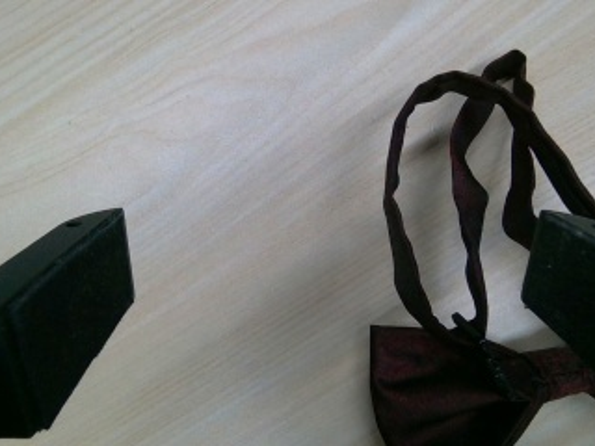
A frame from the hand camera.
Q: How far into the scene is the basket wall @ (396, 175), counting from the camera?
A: Not found
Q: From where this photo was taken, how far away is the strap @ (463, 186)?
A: 150 millimeters
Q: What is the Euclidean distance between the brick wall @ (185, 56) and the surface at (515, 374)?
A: Not in the image
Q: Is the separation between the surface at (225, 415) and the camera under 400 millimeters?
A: Yes
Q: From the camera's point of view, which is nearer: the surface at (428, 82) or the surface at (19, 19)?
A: The surface at (428, 82)
